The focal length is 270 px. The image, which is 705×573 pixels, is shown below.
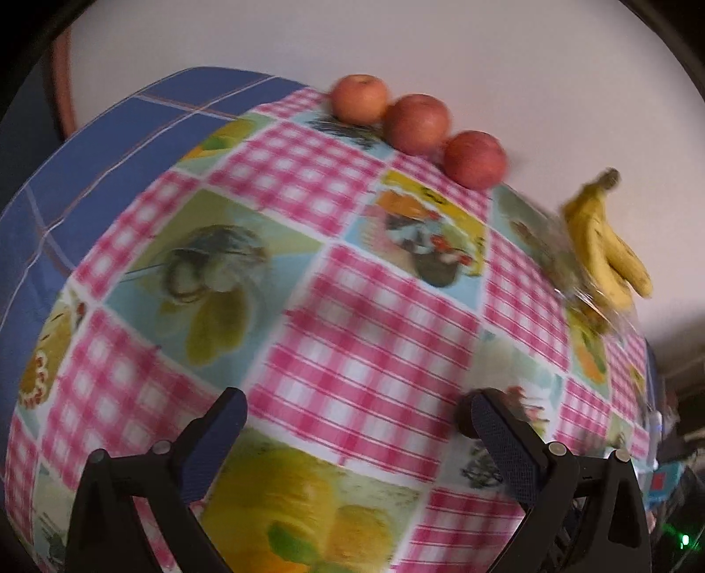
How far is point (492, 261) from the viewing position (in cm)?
23.0

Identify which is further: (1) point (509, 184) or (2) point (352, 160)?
(1) point (509, 184)

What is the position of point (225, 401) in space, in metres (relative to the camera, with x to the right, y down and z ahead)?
(-0.049, 0.034, 0.088)

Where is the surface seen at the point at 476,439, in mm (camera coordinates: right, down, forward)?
(84, 91, 161)

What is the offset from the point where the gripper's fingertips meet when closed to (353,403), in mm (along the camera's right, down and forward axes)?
(-2, 19, 19)

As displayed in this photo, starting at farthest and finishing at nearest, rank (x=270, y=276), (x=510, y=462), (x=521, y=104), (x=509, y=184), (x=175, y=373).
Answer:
(x=509, y=184) > (x=521, y=104) > (x=270, y=276) > (x=175, y=373) > (x=510, y=462)

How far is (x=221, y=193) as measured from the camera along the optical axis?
0.179m

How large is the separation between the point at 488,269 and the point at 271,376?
20.0 centimetres

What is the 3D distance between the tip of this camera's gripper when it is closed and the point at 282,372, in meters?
0.044

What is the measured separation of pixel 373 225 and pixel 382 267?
3.8 cm

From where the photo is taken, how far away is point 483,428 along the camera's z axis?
0.298 feet

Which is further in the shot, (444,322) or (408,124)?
(408,124)

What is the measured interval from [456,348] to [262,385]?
5.14 inches

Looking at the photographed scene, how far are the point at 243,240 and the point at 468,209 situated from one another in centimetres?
22.5

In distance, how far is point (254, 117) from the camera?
227 mm

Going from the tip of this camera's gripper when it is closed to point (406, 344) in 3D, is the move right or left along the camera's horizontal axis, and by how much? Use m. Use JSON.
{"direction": "right", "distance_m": 0.032}

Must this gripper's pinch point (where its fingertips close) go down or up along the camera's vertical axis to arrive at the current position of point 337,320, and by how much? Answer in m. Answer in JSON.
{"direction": "up", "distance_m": 0.028}

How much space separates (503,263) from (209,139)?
0.317 metres

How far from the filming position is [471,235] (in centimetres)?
23.6

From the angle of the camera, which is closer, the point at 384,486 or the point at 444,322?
the point at 384,486

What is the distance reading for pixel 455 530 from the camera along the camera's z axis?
0.423ft

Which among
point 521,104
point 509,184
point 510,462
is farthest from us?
point 509,184

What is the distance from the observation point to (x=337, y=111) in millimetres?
253

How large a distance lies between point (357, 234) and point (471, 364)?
127 mm

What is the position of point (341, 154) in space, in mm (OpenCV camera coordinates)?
(-15, -152, 233)

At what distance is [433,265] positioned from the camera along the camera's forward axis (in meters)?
0.203

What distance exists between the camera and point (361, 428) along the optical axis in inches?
5.68
